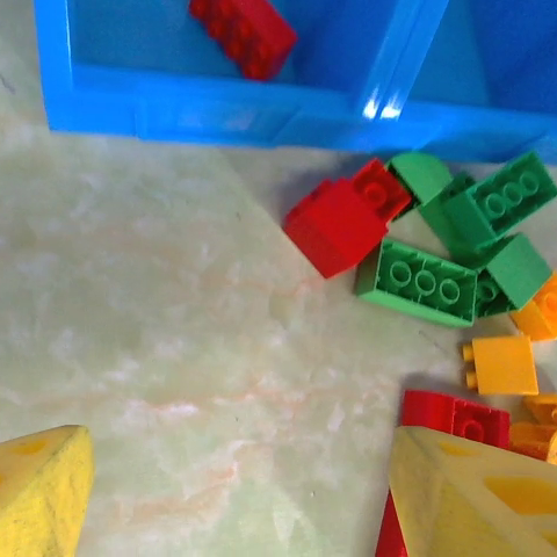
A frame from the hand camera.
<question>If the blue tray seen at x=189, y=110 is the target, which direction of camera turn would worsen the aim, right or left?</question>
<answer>Right</answer>
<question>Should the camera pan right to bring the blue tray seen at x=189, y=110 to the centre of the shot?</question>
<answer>No</answer>
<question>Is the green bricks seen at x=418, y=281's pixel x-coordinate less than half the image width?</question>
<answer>No</answer>
